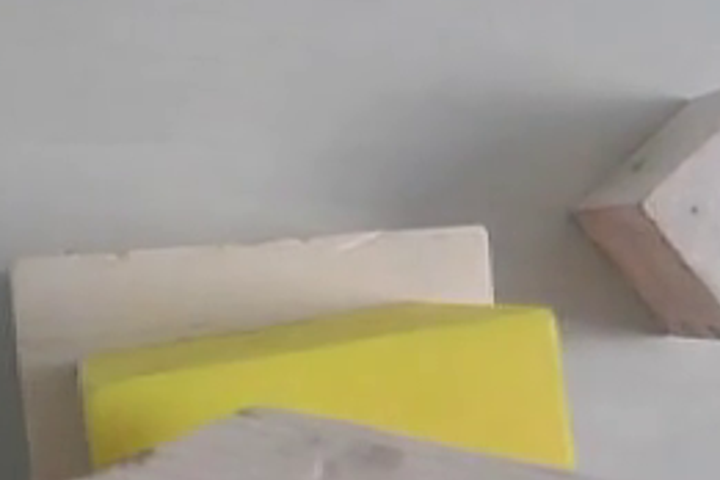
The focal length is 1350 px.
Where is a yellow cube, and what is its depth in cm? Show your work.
Pixel: (464, 376)
Edge pixels: (81, 387), (561, 384)
Size in pixels = sqrt((561 - 81)^2 + (387 - 384)^2) = 480 px
True size ≈ 6.0 cm
Depth = focal length * true size / size in pixels = 1350 * 6.0 / 480 = 16.9 cm
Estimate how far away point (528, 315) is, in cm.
17.1
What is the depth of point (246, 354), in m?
0.17
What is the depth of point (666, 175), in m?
0.28
